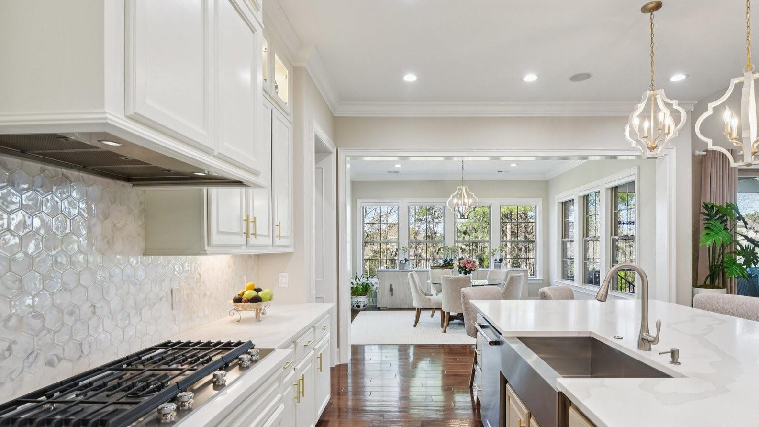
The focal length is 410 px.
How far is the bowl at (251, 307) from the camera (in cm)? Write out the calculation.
Edges: (229, 311), (266, 311)
True size ~ 24.2 cm
Apparent size = 266 - 229 = 37 px
Distance = focal length * true size / apparent size = 410 * 24.2 / 37 = 268.2 cm
